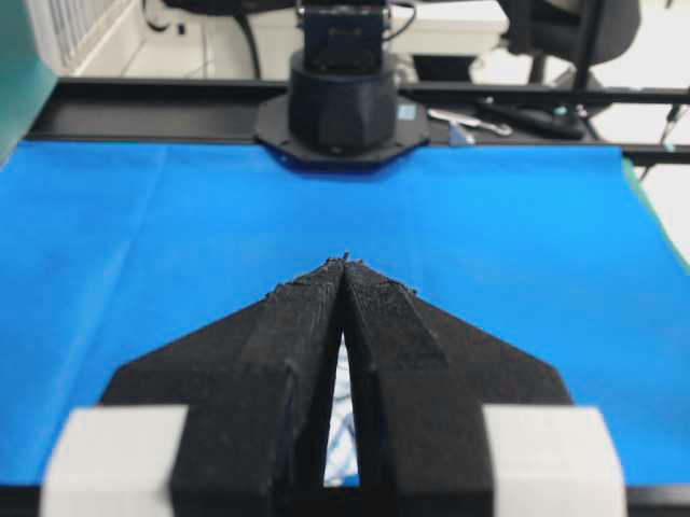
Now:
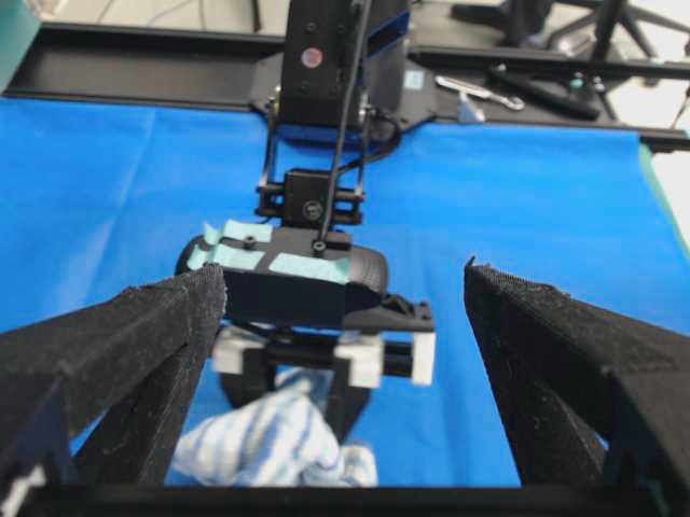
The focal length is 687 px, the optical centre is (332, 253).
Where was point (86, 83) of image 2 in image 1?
[101, 127]
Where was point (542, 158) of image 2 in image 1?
[531, 174]
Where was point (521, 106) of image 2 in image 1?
[509, 131]
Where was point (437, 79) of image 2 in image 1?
[428, 111]
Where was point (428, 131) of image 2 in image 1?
[422, 154]
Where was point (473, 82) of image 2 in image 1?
[463, 113]
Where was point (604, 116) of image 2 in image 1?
[588, 137]
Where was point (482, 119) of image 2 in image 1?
[472, 141]
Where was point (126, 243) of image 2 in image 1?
[142, 260]
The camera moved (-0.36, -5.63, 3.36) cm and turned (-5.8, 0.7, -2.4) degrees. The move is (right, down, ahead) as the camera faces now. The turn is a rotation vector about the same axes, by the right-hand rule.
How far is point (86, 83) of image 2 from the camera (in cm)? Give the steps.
In image 1: (101, 127)
Lens distortion: small
Corrected for the turn = (101, 127) rotated by (5.8, -0.7, 2.4) degrees = (93, 43)
Disparity in y = 43 − 83 = -40 px
Pixels from centre = 43 − 253 = -210 px
Depth = (focal length × move down − pixels from centre × move ahead) ÷ disparity = (687 × (-5.63) − (-210) × 3.36) ÷ (-40) = (-3867.81 − (-705.6)) ÷ (-40) = -3162.21 ÷ (-40) = 79.1 cm
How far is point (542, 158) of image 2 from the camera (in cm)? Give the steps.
In image 1: (531, 174)
Lens distortion: small
Corrected for the turn = (531, 174) rotated by (5.8, -0.7, 2.4) degrees = (530, 111)
Disparity in y = 111 − 158 = -47 px
Pixels from centre = 111 − 253 = -142 px
Depth = (focal length × move down − pixels from centre × move ahead) ÷ disparity = (687 × (-5.63) − (-142) × 3.36) ÷ (-47) = (-3867.81 − (-477.12)) ÷ (-47) = -3390.69 ÷ (-47) = 72.1 cm
